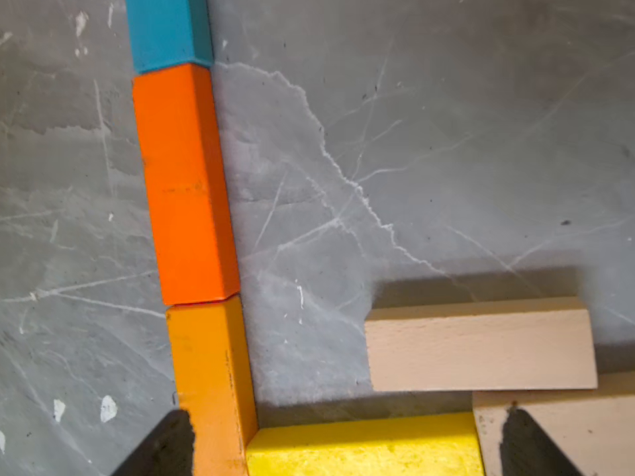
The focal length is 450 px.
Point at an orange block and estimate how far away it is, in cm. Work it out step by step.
Pixel: (175, 113)
Edges: (146, 190), (224, 179)
Apparent span = √((224 − 146)² + (190 − 179)²) = 79 px
True span ≈ 3.3 cm
Distance from the camera = focal length × true span / apparent span = 450 × 3.3 / 79 = 18.8 cm
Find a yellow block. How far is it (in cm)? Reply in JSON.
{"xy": [396, 469], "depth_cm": 16.4}
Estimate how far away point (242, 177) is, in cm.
19.2
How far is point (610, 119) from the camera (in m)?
0.155
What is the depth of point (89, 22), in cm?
21.0
